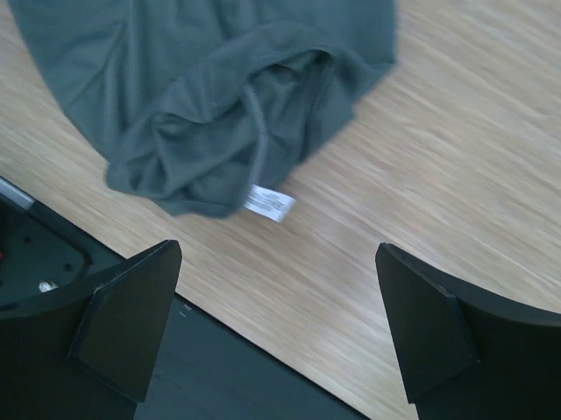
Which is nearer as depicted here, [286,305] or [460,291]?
[460,291]

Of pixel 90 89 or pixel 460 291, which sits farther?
pixel 90 89

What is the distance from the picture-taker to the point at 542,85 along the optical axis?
0.896 feet

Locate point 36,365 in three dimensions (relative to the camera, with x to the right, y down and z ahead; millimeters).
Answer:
(-46, 29, 64)

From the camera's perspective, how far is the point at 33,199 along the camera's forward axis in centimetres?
27.7

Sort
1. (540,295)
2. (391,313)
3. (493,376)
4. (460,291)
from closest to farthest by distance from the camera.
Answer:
(493,376)
(460,291)
(391,313)
(540,295)

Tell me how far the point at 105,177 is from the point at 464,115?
28.6 centimetres

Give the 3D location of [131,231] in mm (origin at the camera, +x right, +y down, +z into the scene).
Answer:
(-121, 18, 275)

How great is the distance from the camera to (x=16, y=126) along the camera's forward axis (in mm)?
281

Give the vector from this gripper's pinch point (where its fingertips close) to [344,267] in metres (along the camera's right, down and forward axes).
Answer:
(0.052, 0.028, 0.121)

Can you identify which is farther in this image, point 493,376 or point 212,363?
point 212,363

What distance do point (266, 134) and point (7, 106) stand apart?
0.713 feet

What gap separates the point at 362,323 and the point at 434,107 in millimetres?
182

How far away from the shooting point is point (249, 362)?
268mm

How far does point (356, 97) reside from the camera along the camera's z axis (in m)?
0.272

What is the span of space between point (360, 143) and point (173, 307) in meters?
0.198

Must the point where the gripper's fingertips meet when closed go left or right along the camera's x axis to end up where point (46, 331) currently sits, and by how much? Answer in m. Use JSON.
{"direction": "left", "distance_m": 0.043}

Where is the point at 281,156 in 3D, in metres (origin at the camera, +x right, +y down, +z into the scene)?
(0.000, -0.041, 0.265)

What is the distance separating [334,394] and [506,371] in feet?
0.764

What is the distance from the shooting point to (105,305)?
0.088 meters

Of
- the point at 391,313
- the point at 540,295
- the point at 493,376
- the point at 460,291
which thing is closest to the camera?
the point at 493,376

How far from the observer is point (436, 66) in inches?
10.83

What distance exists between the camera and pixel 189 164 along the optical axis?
265 millimetres

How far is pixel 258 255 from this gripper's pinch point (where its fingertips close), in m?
0.126

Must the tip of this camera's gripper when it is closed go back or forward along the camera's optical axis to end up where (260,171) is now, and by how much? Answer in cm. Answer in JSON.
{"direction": "forward", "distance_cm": 11.8}

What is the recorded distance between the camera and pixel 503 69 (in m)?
0.274

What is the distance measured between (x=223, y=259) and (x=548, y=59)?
0.306 meters
